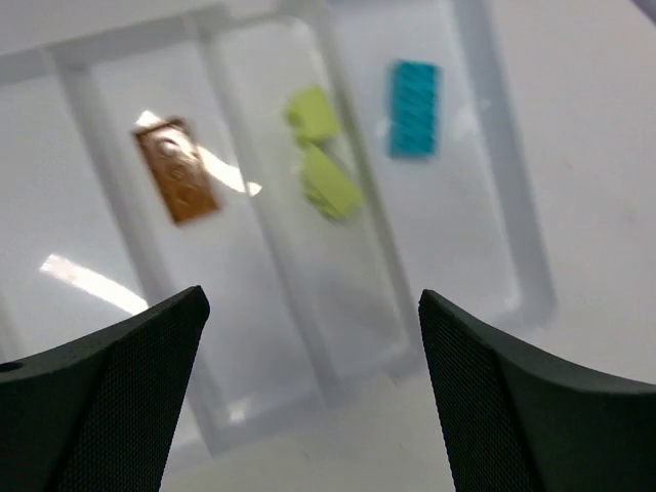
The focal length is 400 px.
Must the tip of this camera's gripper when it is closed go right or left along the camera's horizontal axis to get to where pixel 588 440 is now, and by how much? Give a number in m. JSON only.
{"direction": "right", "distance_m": 0.042}

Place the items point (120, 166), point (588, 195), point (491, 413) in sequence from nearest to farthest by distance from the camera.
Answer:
point (491, 413)
point (120, 166)
point (588, 195)

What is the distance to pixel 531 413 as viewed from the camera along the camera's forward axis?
69 millimetres

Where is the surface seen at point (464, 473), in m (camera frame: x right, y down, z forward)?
(0.035, 0.058, 0.102)

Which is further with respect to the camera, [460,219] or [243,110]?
[460,219]

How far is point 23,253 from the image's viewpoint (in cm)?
25.1

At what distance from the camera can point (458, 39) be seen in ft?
0.984

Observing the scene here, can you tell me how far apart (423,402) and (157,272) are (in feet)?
0.739

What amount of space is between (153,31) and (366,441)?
321mm

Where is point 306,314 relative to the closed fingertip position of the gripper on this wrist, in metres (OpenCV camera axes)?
(-0.008, 0.030, 0.142)

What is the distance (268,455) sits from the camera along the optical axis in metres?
0.297

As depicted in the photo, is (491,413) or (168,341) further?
(168,341)

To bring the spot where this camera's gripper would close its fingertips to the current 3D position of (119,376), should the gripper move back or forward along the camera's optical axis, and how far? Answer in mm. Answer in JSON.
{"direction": "back", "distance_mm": 58}

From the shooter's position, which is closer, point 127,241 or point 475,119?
point 127,241

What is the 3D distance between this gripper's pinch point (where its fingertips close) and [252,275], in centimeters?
13.9

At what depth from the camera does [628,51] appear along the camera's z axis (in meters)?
0.332

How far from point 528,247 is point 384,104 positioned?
6.01 inches

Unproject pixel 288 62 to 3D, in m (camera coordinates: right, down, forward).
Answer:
(-0.026, -0.128, 0.275)

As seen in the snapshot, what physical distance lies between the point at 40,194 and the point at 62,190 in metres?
0.013

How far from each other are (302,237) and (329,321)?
0.213ft

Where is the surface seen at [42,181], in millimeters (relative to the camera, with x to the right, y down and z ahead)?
(-179, -42, 250)

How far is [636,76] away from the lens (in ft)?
1.101

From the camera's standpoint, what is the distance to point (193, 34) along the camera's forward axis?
0.831 ft

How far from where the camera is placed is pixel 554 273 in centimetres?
33.5

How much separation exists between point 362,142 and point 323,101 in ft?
0.166

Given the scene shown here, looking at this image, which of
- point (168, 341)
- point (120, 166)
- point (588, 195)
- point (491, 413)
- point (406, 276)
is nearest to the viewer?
point (491, 413)

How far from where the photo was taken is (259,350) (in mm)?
286
